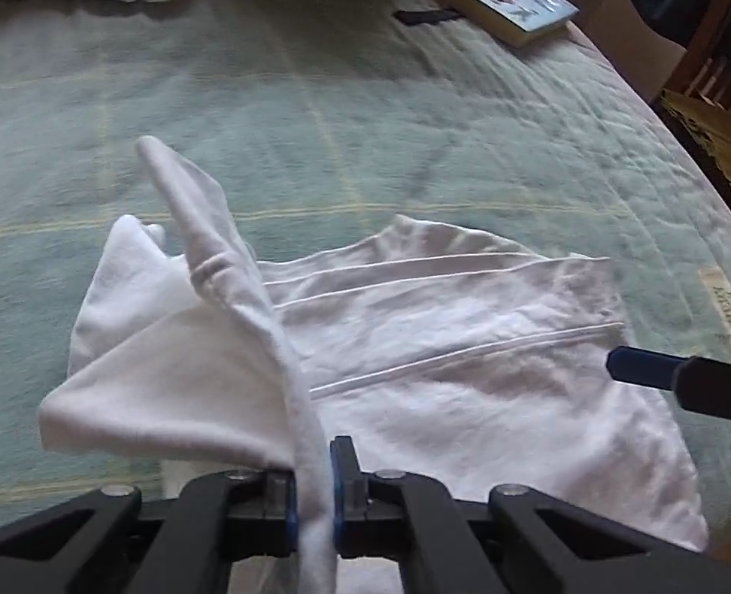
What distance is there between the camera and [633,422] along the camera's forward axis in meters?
0.33

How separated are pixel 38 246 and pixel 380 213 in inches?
8.29

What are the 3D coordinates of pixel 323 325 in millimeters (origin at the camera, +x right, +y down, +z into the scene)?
(-22, 15, 296)

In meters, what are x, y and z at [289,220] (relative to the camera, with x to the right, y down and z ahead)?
(-0.046, -0.046, 0.337)

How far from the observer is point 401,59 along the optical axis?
501 mm

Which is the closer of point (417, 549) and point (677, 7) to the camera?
point (417, 549)

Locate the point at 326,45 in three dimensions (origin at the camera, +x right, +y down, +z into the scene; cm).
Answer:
(-3.2, -23.0, 47.7)

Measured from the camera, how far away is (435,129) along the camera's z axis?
449 millimetres

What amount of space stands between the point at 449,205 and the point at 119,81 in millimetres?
259

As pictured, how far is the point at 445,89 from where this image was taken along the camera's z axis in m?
0.50

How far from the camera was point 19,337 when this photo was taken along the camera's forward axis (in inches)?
9.40

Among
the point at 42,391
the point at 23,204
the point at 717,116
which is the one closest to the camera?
the point at 42,391

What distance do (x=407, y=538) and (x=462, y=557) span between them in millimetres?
22

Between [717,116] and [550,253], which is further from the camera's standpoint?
[717,116]

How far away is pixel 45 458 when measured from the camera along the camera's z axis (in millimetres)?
213

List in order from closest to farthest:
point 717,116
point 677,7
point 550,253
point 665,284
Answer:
point 550,253, point 665,284, point 677,7, point 717,116

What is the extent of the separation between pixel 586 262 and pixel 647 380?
140 mm

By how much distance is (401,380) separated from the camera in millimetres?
288

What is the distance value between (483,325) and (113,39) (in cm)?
36.5

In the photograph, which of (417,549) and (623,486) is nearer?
(417,549)

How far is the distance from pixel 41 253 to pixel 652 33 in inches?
74.50

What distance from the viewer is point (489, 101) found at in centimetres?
52.2

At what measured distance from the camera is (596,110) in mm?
622
